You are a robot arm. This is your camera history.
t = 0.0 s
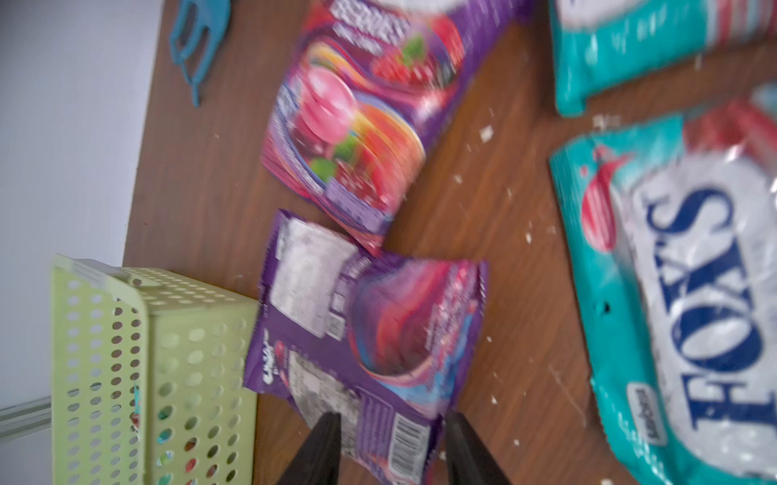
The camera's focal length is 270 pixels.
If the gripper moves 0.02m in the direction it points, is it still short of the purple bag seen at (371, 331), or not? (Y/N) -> Y
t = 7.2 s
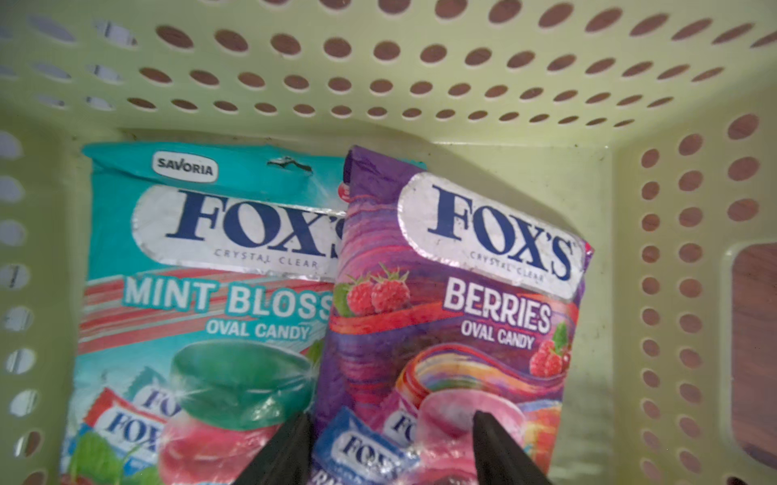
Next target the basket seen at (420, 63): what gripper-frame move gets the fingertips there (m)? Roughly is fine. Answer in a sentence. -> Move 0.01m to the right, 0.10m up and 0.04m forward.
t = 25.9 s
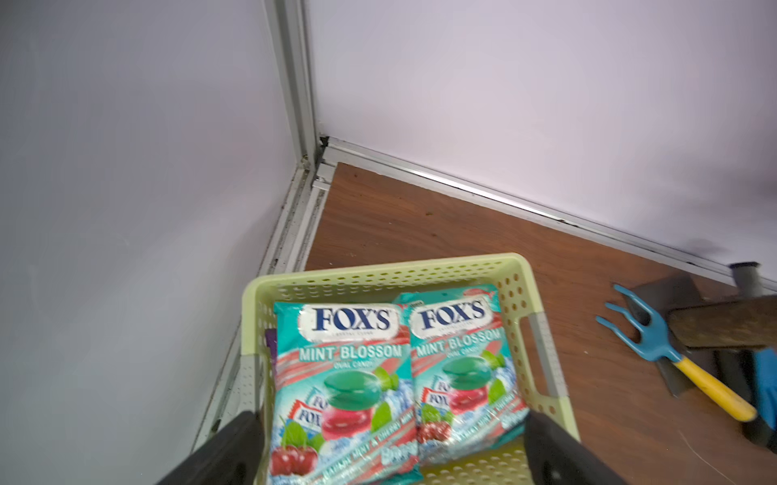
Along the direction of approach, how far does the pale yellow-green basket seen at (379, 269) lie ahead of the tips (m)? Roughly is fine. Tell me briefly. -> About 0.18m.
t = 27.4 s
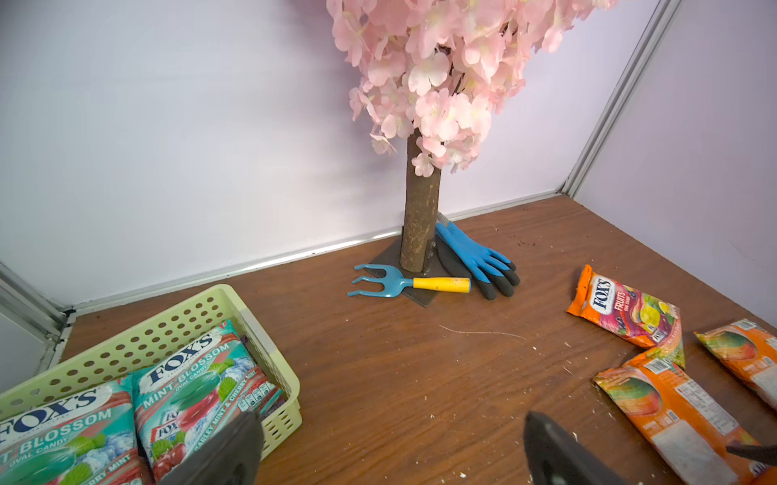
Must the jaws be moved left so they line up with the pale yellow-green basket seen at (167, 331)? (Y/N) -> Y
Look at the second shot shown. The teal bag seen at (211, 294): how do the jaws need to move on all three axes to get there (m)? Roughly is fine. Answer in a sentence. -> It's 0.06m to the left, 0.03m up and 0.02m forward.
